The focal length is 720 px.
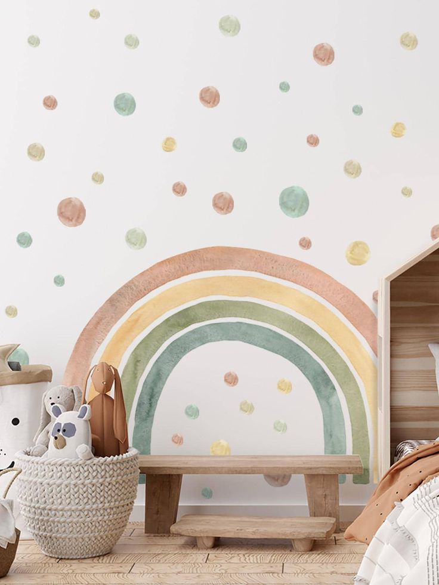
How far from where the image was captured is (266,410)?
8.63 ft

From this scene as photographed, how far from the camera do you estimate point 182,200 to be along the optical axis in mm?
2684

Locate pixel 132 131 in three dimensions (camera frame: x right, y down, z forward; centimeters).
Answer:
(-32, -60, 270)

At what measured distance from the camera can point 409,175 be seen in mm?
2645

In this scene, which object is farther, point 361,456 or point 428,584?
point 361,456

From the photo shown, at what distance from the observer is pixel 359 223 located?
2.64m

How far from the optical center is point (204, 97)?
2.69 meters

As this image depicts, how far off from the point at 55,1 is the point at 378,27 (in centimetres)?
121

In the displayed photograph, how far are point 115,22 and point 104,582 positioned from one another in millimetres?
1945

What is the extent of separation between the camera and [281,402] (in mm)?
2625

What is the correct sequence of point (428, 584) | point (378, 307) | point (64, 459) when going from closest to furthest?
point (428, 584) < point (64, 459) < point (378, 307)

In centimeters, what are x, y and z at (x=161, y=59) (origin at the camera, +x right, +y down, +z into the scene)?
(-22, -87, 270)

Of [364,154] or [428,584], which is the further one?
[364,154]

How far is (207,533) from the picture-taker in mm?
2244

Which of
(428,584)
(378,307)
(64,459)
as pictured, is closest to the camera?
(428,584)

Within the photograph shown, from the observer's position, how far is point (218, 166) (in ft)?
8.79

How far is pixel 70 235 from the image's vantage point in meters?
2.70

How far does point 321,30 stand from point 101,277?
122 cm

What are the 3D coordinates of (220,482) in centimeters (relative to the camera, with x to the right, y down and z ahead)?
(1, 69, 262)

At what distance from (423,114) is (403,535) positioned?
1617mm

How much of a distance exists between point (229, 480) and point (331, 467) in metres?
0.41

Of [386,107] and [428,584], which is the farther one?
[386,107]

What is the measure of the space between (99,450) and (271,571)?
635mm
